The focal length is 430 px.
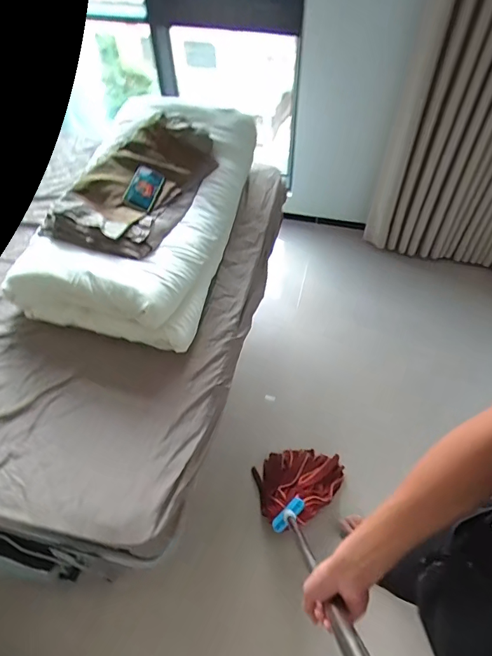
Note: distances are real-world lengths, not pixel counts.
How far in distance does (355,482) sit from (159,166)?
1.529m

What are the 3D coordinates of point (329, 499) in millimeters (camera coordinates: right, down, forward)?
(263, 539, 1349)

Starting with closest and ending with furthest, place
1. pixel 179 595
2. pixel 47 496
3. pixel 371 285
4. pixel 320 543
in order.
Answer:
pixel 47 496
pixel 320 543
pixel 179 595
pixel 371 285

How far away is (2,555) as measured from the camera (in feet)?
3.253

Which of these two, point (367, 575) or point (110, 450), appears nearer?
point (367, 575)

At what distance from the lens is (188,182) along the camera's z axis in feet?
4.133

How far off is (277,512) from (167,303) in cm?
72.2

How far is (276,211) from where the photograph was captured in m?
1.609

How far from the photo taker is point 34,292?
1065 millimetres

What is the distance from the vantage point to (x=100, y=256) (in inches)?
42.15

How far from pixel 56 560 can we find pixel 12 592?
0.660m

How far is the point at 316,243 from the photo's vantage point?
1.987m

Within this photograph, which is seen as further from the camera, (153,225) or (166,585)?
(166,585)

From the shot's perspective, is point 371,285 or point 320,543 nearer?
point 320,543

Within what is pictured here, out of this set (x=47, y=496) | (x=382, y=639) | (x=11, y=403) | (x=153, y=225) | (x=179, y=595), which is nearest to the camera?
(x=382, y=639)

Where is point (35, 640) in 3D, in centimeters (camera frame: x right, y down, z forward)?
(-68.9, 102.5, 140.5)

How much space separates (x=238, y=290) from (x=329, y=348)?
0.731 m

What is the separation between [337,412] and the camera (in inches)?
76.13

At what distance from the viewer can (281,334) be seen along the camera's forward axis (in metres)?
1.849

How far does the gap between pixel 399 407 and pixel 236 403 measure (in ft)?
2.329

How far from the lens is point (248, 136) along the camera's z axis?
1423 millimetres

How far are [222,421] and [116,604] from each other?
29.82 inches

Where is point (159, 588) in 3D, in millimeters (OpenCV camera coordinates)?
(-316, 948, 1561)
